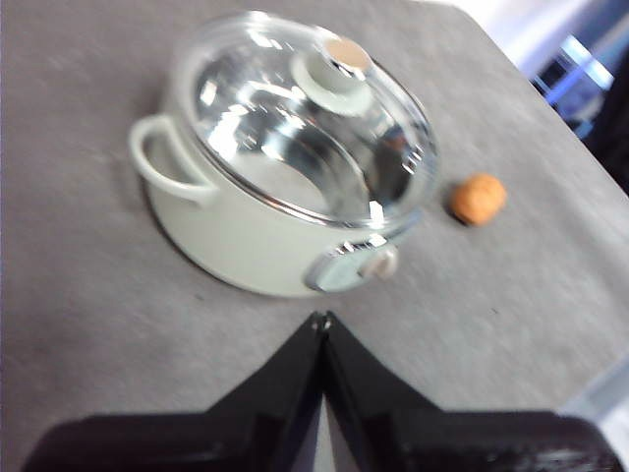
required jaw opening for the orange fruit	71 millimeters.
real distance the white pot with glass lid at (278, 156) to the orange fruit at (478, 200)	266 millimeters.
